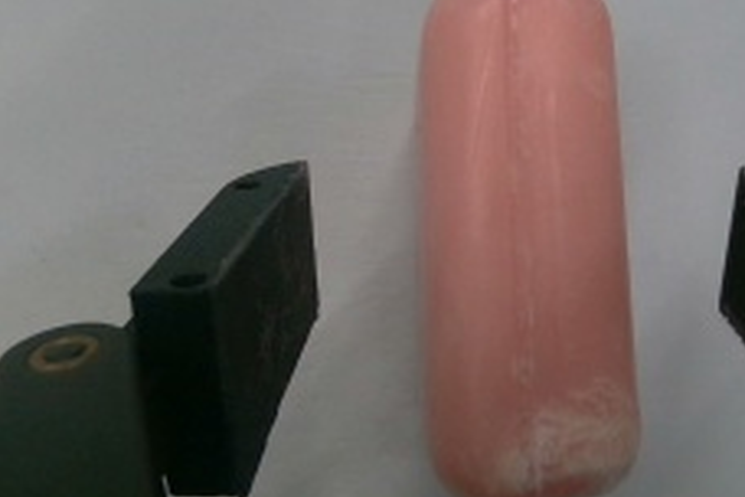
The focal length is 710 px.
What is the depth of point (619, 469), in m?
0.095
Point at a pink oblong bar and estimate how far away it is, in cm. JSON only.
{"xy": [527, 282], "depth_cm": 9.5}
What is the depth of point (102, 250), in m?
0.142
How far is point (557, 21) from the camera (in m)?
0.102
